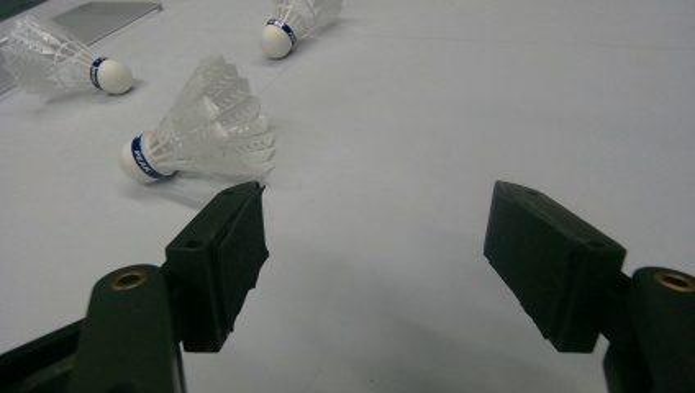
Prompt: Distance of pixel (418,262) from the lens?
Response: 14cm

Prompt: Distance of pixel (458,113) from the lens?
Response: 21cm

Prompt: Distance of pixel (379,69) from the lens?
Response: 26cm

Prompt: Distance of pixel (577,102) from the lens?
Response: 20cm

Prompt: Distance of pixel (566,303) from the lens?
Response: 7cm

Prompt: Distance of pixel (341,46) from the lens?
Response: 29cm

